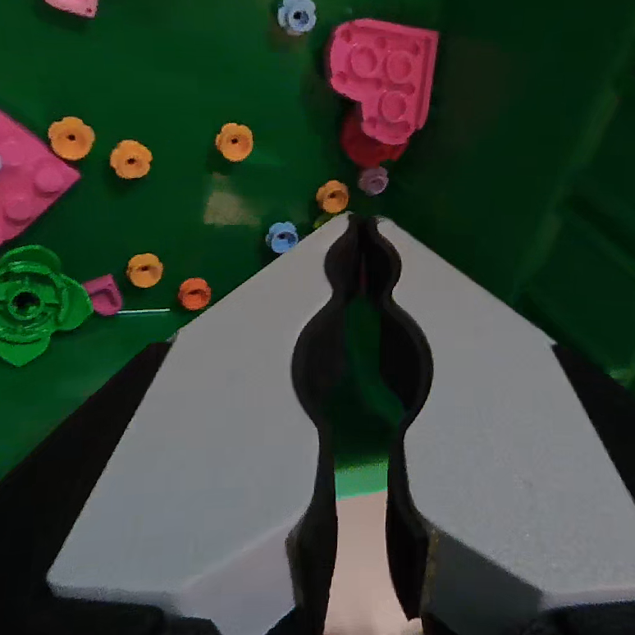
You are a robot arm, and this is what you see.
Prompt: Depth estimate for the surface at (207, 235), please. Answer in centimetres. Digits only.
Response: 15.0

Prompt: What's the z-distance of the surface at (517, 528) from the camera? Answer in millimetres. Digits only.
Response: 70

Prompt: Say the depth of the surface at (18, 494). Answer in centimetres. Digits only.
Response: 7.8

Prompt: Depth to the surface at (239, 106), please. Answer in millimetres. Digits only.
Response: 133

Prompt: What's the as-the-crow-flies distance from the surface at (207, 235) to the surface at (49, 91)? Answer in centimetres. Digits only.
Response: 4.4

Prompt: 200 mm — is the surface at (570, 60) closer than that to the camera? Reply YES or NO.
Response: YES

